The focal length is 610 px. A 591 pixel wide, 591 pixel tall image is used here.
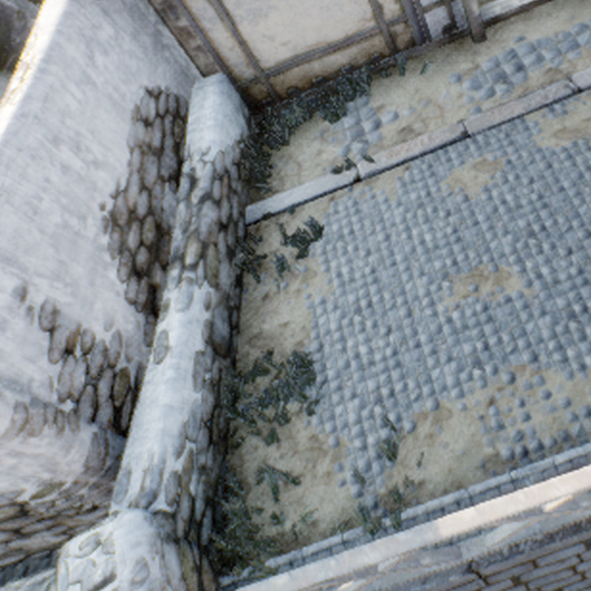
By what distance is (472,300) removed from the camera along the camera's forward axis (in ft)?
20.1

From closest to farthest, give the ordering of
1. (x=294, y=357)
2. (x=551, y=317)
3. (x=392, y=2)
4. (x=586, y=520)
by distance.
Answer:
(x=586, y=520) < (x=551, y=317) < (x=294, y=357) < (x=392, y=2)

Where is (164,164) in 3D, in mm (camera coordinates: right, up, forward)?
(-1485, 1569, 7315)

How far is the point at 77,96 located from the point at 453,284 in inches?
164

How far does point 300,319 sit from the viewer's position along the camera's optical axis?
6921 mm

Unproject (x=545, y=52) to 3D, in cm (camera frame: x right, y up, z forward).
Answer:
(322, 312, 713)

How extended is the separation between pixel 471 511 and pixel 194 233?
4.08 m

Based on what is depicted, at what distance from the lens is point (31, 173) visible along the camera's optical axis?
215 inches

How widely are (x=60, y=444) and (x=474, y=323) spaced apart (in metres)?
3.64

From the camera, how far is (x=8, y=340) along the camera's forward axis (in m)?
5.05

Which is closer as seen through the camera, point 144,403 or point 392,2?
point 144,403

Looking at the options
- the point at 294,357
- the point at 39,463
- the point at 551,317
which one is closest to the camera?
the point at 39,463

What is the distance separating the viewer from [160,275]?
6.92 meters

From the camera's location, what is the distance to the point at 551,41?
7.17 metres

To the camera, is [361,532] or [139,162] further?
[139,162]

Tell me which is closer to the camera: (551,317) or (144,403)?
(551,317)

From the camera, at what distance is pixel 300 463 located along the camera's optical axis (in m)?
6.20

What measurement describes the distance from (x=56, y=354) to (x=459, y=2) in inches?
244

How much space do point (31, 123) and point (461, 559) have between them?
5001 mm

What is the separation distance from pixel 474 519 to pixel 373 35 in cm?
609

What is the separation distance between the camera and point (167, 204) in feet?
23.8

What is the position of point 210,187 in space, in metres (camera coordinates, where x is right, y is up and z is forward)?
(-0.95, 1.29, 7.22)

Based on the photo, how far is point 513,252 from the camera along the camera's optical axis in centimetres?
614
